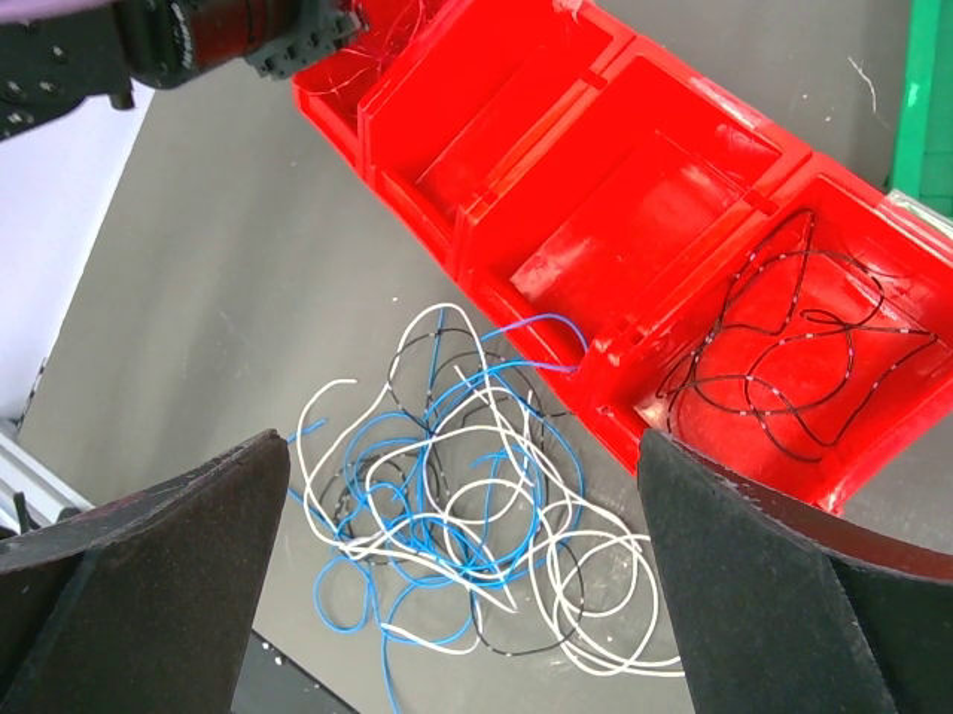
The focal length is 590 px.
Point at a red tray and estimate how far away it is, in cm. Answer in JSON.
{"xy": [581, 179], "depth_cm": 38.0}
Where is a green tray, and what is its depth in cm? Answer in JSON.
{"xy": [928, 58], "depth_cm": 28.1}
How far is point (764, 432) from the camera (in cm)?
33.5
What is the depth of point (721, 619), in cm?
10.0
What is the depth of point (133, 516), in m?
0.088
